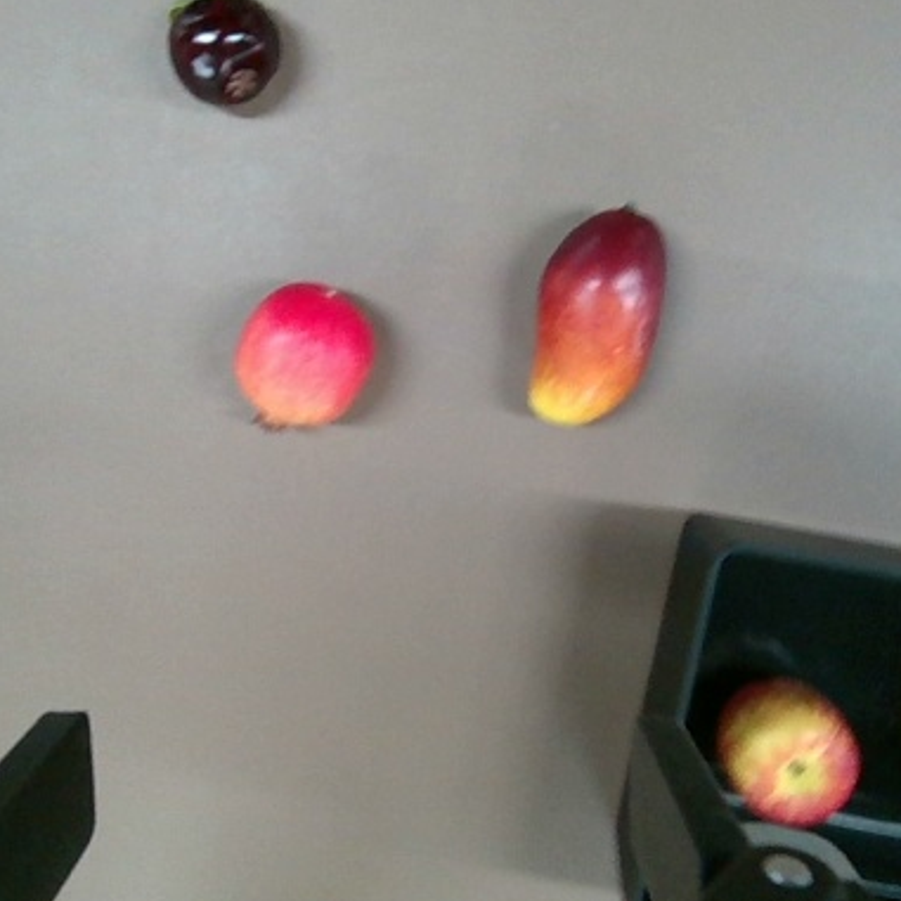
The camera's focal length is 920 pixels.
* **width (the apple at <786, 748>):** 2.8 inches.
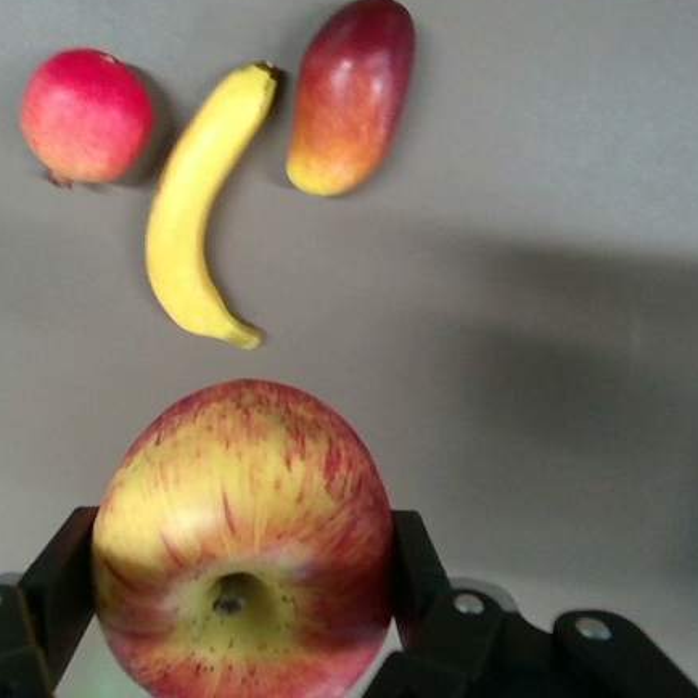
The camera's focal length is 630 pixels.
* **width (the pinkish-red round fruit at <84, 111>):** 3.0 inches.
